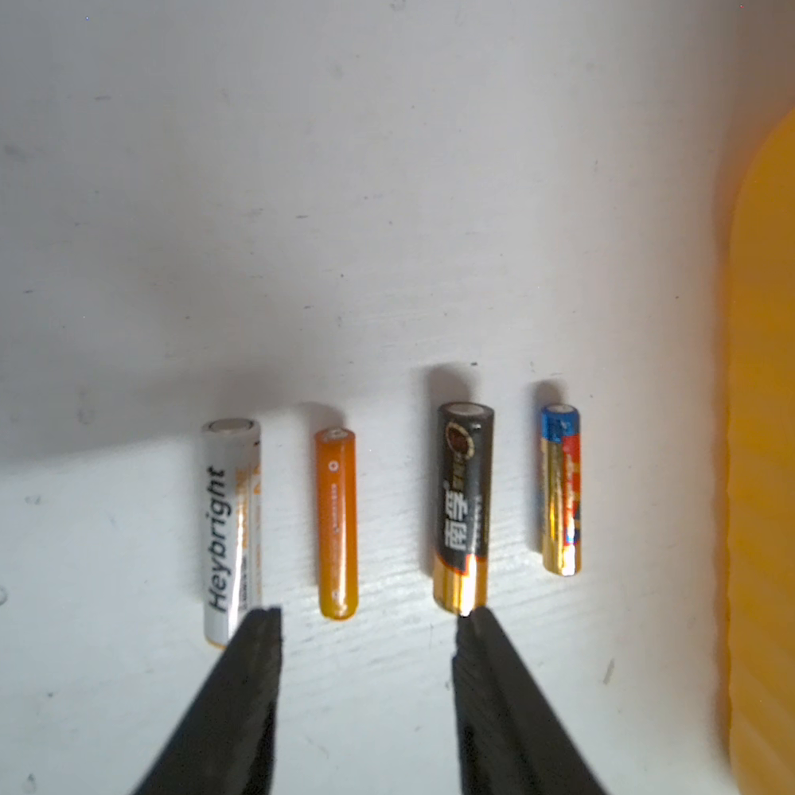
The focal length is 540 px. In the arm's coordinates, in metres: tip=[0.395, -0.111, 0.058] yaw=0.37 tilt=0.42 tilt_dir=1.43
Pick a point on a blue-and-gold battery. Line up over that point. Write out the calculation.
Blue-and-gold battery: pixel (557, 417)
Going straight down, the gripper lands at: (342, 531)
Offset right in the image ≈ 0.056 m
Offset up in the image ≈ 0.023 m
Image right, in the arm's axes = (cos(yaw), sin(yaw)) = (cos(0.37), sin(0.37)) = (0.932, 0.362)
Image up, in the arm's axes = (-sin(yaw), cos(yaw)) = (-0.362, 0.932)
Move = offset right * image right + offset up * image up = 0.056 * (0.932, 0.362) + 0.023 * (-0.362, 0.932) = (0.044, 0.042) m
Goal = tip + move = (0.395, -0.111) + (0.044, 0.042) = (0.439, -0.069) m
Length of the move = sqrt(0.044^2 + 0.042^2) = 0.061 m
Lined up before the move (within 0.02 m)? 0.061 >= 0.02, so no
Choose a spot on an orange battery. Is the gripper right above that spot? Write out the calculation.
Orange battery: pixel (334, 443)
Going straight down, the gripper lands at: (342, 531)
Offset right in the image ≈ -0.002 m
Offset up in the image ≈ 0.021 m
Image right, in the arm's axes = (cos(yaw), sin(yaw)) = (cos(0.37), sin(0.37)) = (0.932, 0.362)
Image up, in the arm's axes = (-sin(yaw), cos(yaw)) = (-0.362, 0.932)
Move = offset right * image right + offset up * image up = -0.002 * (0.932, 0.362) + 0.021 * (-0.362, 0.932) = (-0.009, 0.019) m
Goal = tip + move = (0.395, -0.111) + (-0.009, 0.019) = (0.386, -0.092) m
Length of the move = sqrt((-0.009)^2 + 0.019^2) = 0.021 m
Lined up (within 0.02 m)? 0.021 >= 0.02, so no
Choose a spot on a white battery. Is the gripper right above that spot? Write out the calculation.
White battery: pixel (228, 440)
Going straight down, the gripper lands at: (342, 531)
Offset right in the image ≈ -0.026 m
Offset up in the image ≈ 0.024 m
Image right, in the arm's axes = (cos(yaw), sin(yaw)) = (cos(0.37), sin(0.37)) = (0.932, 0.362)
Image up, in the arm's axes = (-sin(yaw), cos(yaw)) = (-0.362, 0.932)
Move = offset right * image right + offset up * image up = -0.026 * (0.932, 0.362) + 0.024 * (-0.362, 0.932) = (-0.033, 0.013) m
Goal = tip + move = (0.395, -0.111) + (-0.033, 0.013) = (0.362, -0.098) m
Length of the move = sqrt((-0.033)^2 + 0.013^2) = 0.035 m
Lined up (within 0.02 m)? 0.035 >= 0.02, so no
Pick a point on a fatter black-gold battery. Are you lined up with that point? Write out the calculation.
Fatter black-gold battery: pixel (467, 420)
Going straight down, the gripper lands at: (342, 531)
Offset right in the image ≈ 0.030 m
Offset up in the image ≈ 0.025 m
Image right, in the arm's axes = (cos(yaw), sin(yaw)) = (cos(0.37), sin(0.37)) = (0.932, 0.362)
Image up, in the arm's axes = (-sin(yaw), cos(yaw)) = (-0.362, 0.932)
Move = offset right * image right + offset up * image up = 0.030 * (0.932, 0.362) + 0.025 * (-0.362, 0.932) = (0.019, 0.034) m
Goal = tip + move = (0.395, -0.111) + (0.019, 0.034) = (0.414, -0.077) m
Length of the move = sqrt(0.019^2 + 0.034^2) = 0.039 m
Lined up (within 0.02 m)? 0.039 >= 0.02, so no
